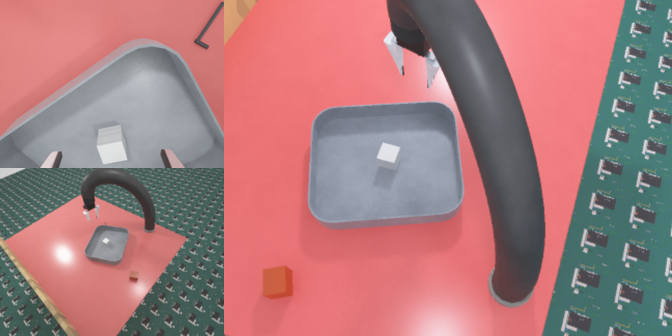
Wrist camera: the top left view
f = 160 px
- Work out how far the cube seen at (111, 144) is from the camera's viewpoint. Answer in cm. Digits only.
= 23.4
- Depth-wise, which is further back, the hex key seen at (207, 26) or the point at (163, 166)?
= point at (163, 166)
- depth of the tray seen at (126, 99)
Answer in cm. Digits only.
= 24.8
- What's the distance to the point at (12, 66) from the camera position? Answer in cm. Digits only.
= 23.0
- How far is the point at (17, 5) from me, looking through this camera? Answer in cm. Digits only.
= 19.9
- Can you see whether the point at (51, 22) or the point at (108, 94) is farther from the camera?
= point at (108, 94)
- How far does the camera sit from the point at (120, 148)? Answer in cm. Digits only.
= 23.7
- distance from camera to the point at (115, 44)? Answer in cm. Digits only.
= 21.8
